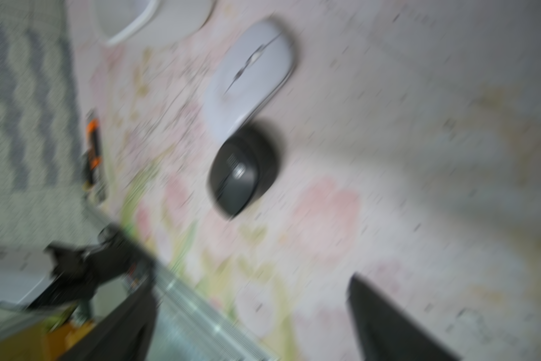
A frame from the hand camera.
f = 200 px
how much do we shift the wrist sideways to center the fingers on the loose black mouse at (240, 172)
Left by 0.4 inches.
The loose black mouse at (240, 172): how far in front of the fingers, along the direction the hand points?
4.0 inches.
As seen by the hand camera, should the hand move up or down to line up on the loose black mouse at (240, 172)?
Up.
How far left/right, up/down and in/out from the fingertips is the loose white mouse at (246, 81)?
Left by 0.2 inches, then up by 3.1 inches, then forward by 4.8 inches.
